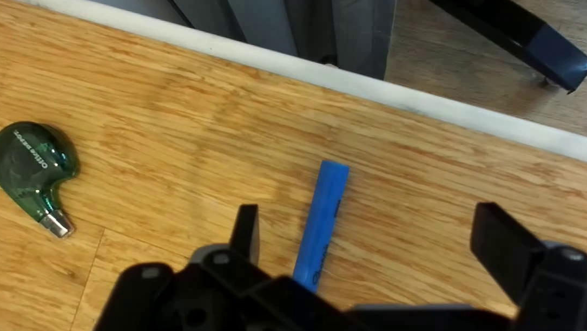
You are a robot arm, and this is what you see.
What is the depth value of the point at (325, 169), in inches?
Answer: 9.5 in
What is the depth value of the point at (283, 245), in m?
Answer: 0.259 m
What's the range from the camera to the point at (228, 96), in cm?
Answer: 27.1 cm
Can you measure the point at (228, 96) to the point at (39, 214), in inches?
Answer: 6.0 in
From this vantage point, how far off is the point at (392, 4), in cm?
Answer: 52.2 cm
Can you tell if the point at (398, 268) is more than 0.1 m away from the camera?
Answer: yes
